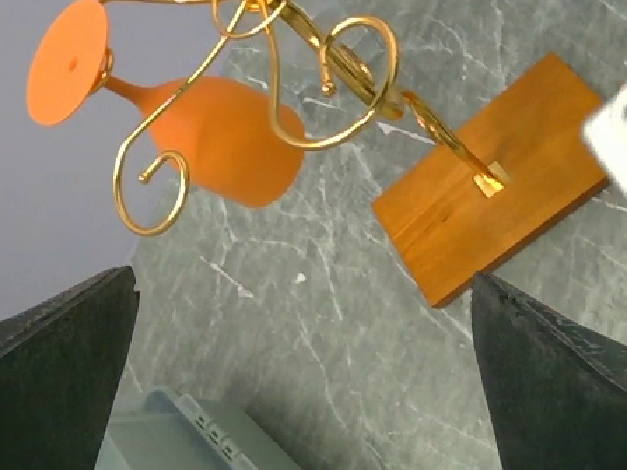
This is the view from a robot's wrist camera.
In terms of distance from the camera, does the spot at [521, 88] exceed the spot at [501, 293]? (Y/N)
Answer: Y
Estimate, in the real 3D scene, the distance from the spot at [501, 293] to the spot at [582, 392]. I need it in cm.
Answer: 4.0
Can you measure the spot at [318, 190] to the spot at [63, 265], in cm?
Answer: 34.4
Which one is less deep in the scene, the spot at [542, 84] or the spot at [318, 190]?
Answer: spot at [542, 84]
